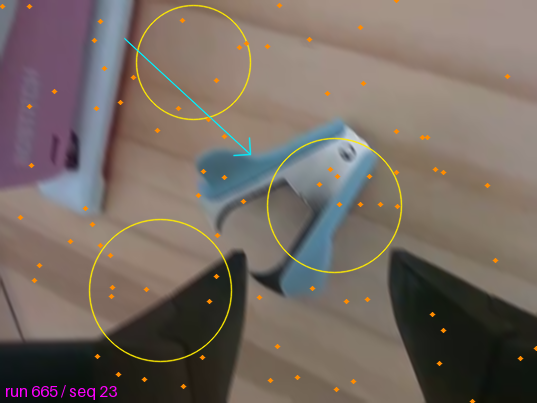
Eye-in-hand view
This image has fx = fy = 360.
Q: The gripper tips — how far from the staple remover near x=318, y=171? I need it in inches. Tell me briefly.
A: Around 1.1 inches, I'd say.
